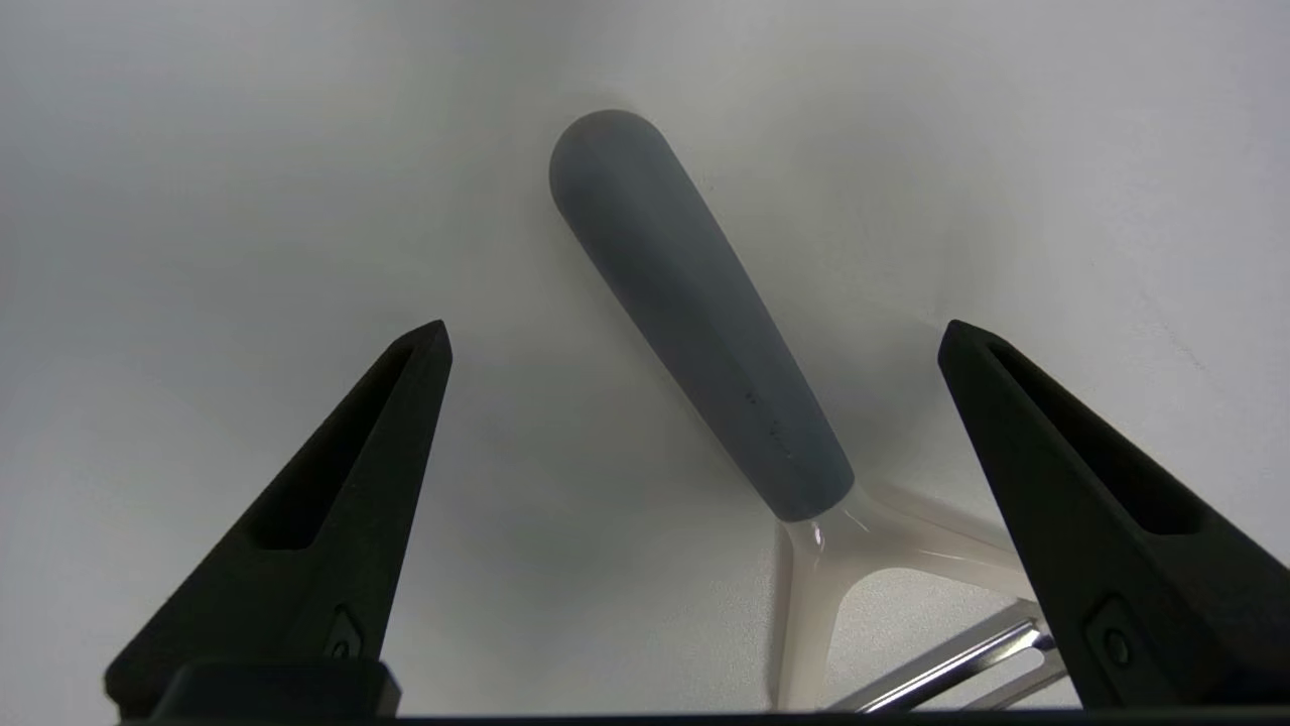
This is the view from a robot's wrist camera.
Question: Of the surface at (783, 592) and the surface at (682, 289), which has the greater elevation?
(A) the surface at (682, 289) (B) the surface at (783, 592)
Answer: A

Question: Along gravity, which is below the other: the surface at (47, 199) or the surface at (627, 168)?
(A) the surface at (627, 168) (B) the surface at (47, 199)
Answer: B

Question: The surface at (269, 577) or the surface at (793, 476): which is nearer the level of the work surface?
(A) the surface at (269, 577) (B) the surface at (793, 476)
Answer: B

